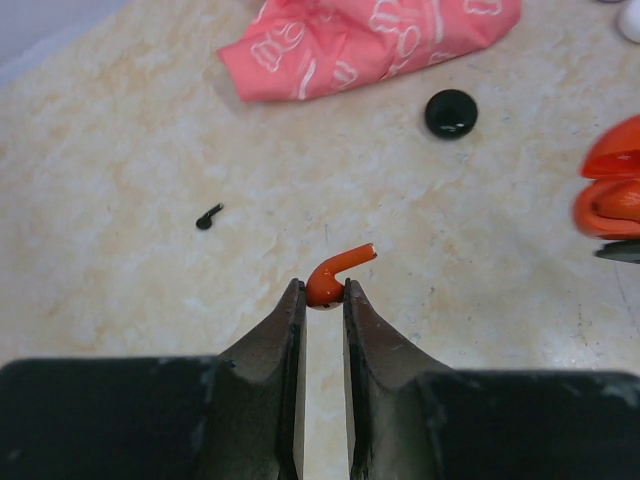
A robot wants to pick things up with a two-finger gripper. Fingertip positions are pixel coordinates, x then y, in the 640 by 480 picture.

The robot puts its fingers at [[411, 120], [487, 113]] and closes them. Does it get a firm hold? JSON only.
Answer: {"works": true}

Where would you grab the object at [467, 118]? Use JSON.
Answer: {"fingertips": [[413, 113], [487, 125]]}

